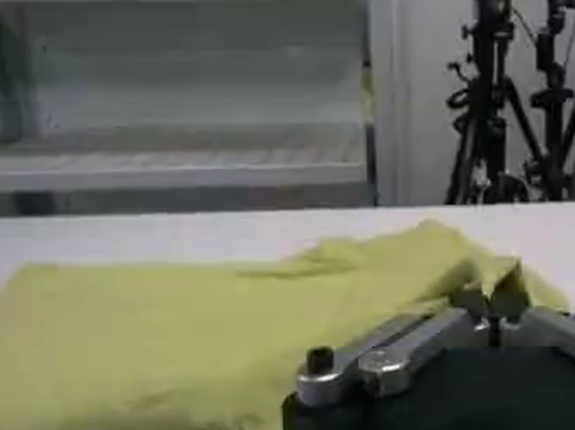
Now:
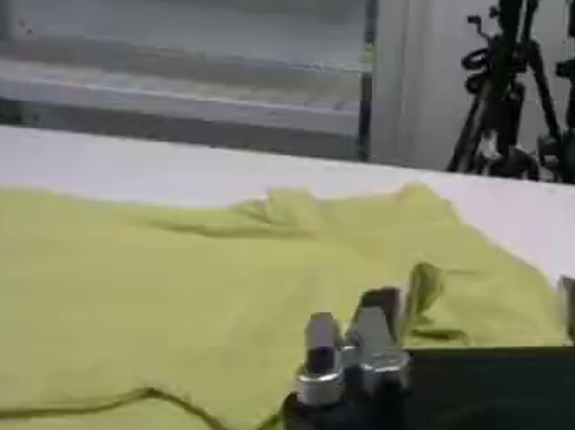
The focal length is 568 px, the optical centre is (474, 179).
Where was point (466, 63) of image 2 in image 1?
[451, 103]
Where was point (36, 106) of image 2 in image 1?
[69, 194]
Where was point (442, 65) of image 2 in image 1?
[429, 109]
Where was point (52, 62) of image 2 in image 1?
[86, 153]
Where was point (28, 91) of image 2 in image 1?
[74, 182]
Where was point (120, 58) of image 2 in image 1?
[143, 141]
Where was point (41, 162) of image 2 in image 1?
[137, 241]
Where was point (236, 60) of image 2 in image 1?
[245, 128]
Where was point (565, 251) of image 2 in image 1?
[551, 255]
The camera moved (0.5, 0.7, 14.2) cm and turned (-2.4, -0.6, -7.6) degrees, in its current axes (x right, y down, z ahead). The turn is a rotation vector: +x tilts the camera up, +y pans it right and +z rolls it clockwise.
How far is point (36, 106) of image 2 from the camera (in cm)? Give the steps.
Same point in image 1: (69, 194)
Lens distortion: too large to triangulate
Depth by eye ≈ 133.7 cm
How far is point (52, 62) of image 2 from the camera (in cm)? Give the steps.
Same point in image 1: (86, 153)
Lens distortion: too large to triangulate
Depth by eye ≈ 110.4 cm
